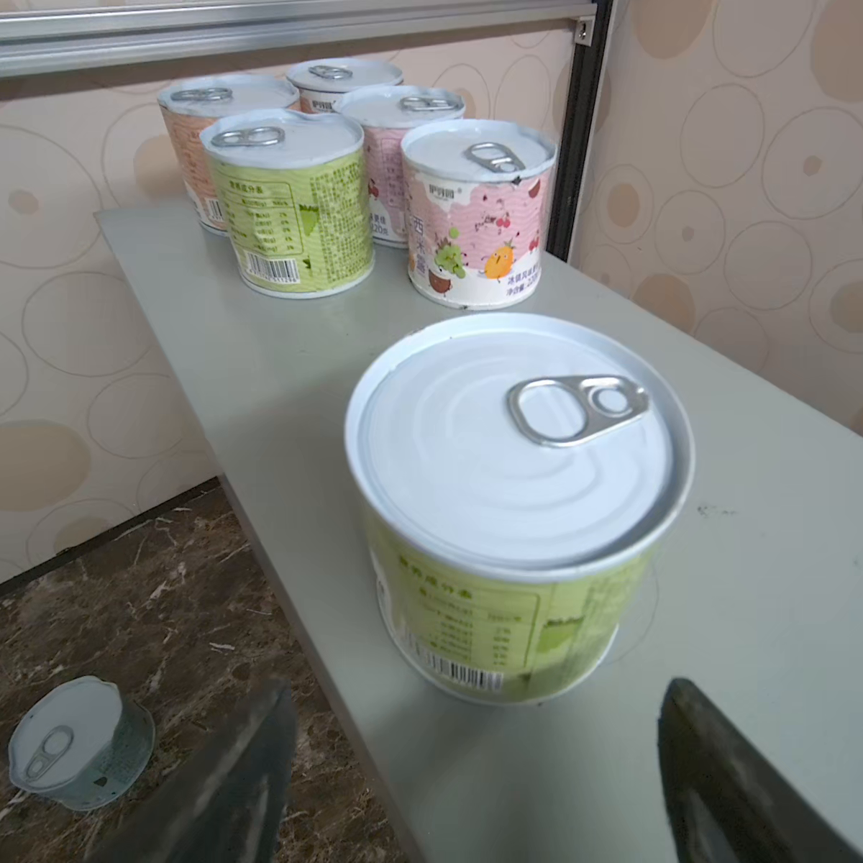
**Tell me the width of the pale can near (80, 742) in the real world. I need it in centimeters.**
9.7 cm.

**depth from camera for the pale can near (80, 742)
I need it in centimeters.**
36.4 cm.

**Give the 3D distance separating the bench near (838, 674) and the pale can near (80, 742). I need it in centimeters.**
48.7 cm.

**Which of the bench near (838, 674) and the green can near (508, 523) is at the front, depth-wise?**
The green can.

